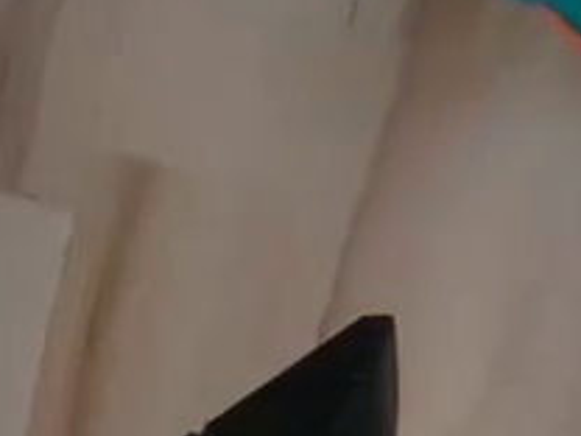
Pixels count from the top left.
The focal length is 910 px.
**Question:** Estimate the camera's range to the spot at [238, 74]. Answer in cm. Leave out the unit.
**Answer:** 32.0

**Question:** Estimate the camera's range to the spot at [269, 115]. Answer in cm. Leave out the unit.
**Answer:** 32.2

**Question:** Estimate the camera's range to the spot at [143, 417]. Answer in cm. Leave out the unit.
**Answer:** 35.3

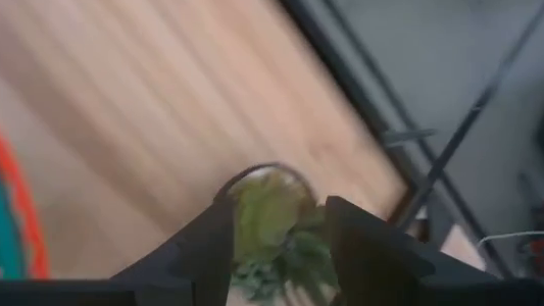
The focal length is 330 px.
**Question:** Estimate the camera's range to the spot at [373, 143]. Answer in cm. Leave out the unit.
**Answer:** 43.2

**Question:** Estimate the camera's range to the spot at [196, 34]. Answer in cm. Leave out the unit.
**Answer:** 32.9

**Question:** Estimate the camera's range to the spot at [13, 99]. Answer in cm. Leave out the unit.
**Answer:** 24.5

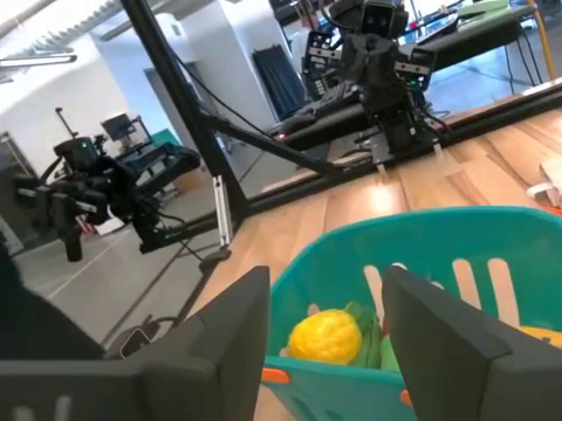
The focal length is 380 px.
**Question:** Estimate the camera's range to the lemon located at [324, 333]. Answer in cm. Leave out the unit.
**Answer:** 27.9

**Question:** Estimate the camera's range to the spot at [471, 202]. Answer in cm. Leave out the unit.
**Answer:** 47.6

**Question:** Estimate the camera's range to the spot at [159, 239]. Answer in cm. Leave out the unit.
**Answer:** 90.3

